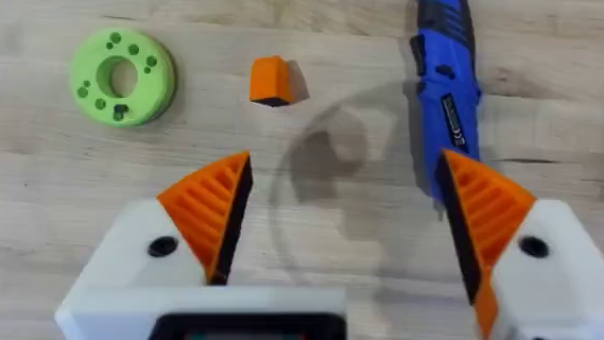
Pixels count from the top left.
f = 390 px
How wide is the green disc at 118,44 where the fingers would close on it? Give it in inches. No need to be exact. 4
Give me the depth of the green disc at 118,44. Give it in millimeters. 346
